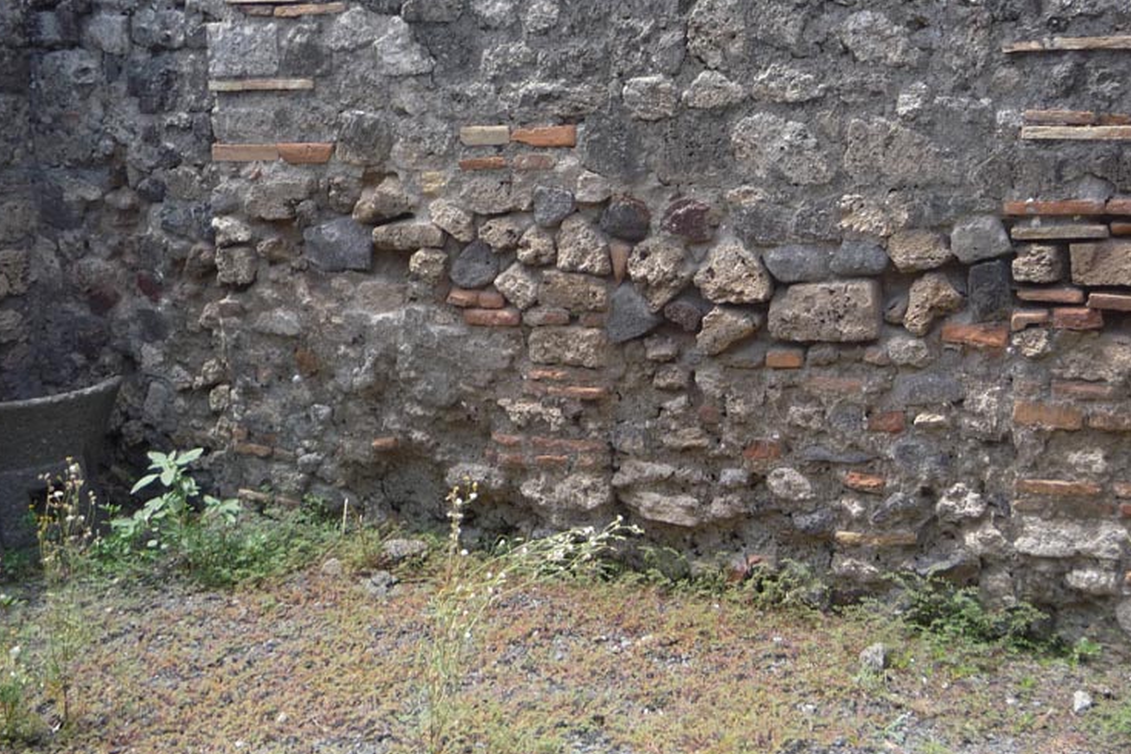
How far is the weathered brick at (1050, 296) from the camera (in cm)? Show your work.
Endpoints: (1016, 295), (1084, 295)
Actual span: about 20.8 cm
Span in pixels = 1084 - 1016 = 68 px
Focal length: about 1360 px
Depth = focal length * actual span / span in pixels = 1360 * 20.8 / 68 = 416.0 cm
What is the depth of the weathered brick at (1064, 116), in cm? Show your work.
Endpoints: (1023, 116), (1096, 118)
Actual span: about 22.2 cm
Span in pixels = sqrt((1096 - 1023)^2 + (118 - 116)^2) = 73 px
Depth = focal length * actual span / span in pixels = 1360 * 22.2 / 73 = 413.6 cm
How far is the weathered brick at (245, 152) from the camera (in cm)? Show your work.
Endpoints: (210, 152), (278, 153)
Actual span: about 23.9 cm
Span in pixels = sqrt((278 - 210)^2 + (153 - 152)^2) = 68 px
Depth = focal length * actual span / span in pixels = 1360 * 23.9 / 68 = 478.0 cm
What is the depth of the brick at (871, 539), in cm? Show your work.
Endpoints: (835, 539), (918, 539)
Actual span: about 26.4 cm
Span in pixels = 918 - 835 = 83 px
Depth = focal length * actual span / span in pixels = 1360 * 26.4 / 83 = 432.6 cm
